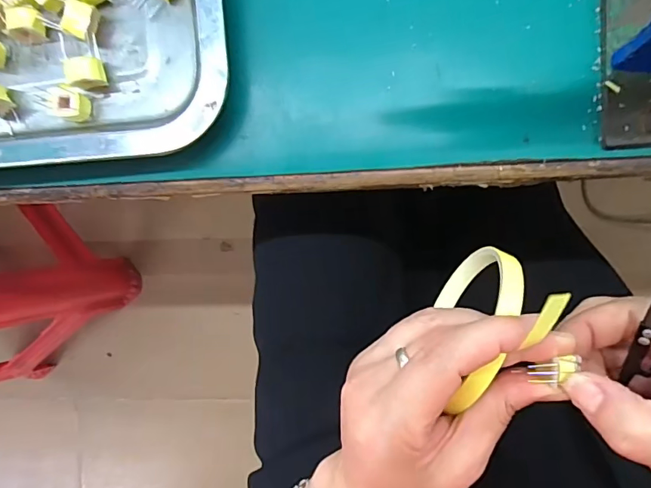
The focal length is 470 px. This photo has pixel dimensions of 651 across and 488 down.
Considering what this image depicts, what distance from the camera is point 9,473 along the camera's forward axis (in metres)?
1.011

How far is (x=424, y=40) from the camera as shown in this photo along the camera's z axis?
0.734ft

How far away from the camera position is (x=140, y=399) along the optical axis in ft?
3.417

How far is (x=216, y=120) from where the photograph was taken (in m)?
0.221

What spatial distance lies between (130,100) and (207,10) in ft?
0.200

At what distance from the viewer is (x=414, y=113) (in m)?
0.227

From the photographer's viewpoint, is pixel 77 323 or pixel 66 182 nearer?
pixel 66 182

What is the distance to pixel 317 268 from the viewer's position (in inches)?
16.14

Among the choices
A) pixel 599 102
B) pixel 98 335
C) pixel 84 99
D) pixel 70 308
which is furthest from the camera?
pixel 98 335

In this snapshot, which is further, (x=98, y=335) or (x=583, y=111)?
(x=98, y=335)

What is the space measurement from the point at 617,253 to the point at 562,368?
0.837 meters

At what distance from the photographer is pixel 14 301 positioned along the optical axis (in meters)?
0.763

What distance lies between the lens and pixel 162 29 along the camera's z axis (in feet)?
0.778

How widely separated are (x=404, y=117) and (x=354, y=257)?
0.200 meters

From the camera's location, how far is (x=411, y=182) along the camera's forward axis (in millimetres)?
234

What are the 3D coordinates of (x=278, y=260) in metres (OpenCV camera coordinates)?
(-0.040, 0.014, 0.399)

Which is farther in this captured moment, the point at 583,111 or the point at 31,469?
the point at 31,469

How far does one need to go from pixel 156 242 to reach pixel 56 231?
193mm

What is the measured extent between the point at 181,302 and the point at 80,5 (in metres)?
0.859

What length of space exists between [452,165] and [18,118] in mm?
224

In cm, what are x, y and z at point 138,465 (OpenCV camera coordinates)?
(-42.9, 50.7, 105.0)

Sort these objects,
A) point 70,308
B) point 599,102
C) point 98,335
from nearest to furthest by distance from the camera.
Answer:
point 599,102 → point 70,308 → point 98,335

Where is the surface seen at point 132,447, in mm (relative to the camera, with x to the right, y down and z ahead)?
(-439, 463, 1046)
